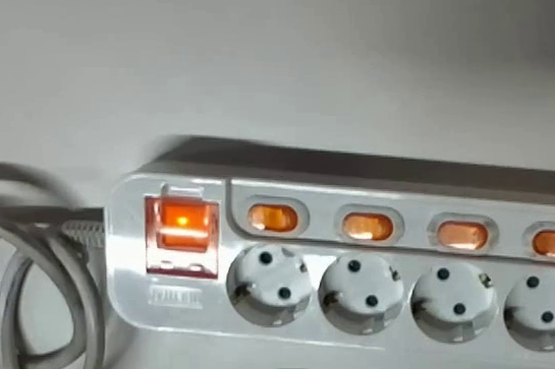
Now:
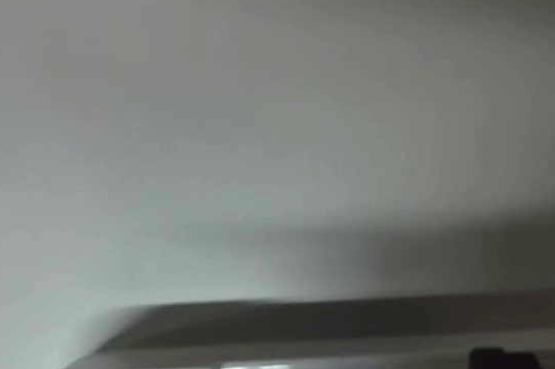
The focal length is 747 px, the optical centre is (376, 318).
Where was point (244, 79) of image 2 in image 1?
[261, 3]
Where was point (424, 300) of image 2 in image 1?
[354, 154]
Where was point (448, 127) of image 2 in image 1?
[381, 51]
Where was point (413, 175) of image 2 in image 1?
[357, 77]
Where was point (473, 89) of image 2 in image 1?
[398, 29]
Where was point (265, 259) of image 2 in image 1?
[262, 116]
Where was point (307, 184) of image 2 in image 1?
[292, 74]
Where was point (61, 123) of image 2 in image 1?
[147, 14]
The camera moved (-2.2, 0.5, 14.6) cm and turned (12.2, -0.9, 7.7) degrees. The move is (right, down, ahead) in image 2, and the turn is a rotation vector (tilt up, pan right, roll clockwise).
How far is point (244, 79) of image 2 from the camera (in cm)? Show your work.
In image 1: (261, 3)
Lens distortion: small
With the camera's turn undone = (261, 3) rotated by (-12.2, 0.9, -7.7) degrees = (251, 193)
Disparity in y = 193 - 79 = 114 px
Pixels from centre = 193 - 318 = -125 px
Depth = (focal length * move down - pixels from centre * move ahead) / disparity = (747 * 0.5 - (-125) * 14.6) / 114 = (373.5 - (-1825)) / 114 = 2198.5 / 114 = 19.3 cm
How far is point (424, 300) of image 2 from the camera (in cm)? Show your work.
In image 1: (354, 154)
Lens distortion: small
With the camera's turn undone = (354, 154) rotated by (-12.2, 0.9, -7.7) degrees = (355, 319)
Disparity in x = 355 - 424 = -69 px
Pixels from centre = 355 - 376 = -21 px
Depth = (focal length * move right - pixels from centre * move ahead) / disparity = (747 * (-2.2) - (-21) * 14.6) / (-69) = (-1643.4 - (-306.6)) / (-69) = -1336.8 / (-69) = 19.4 cm
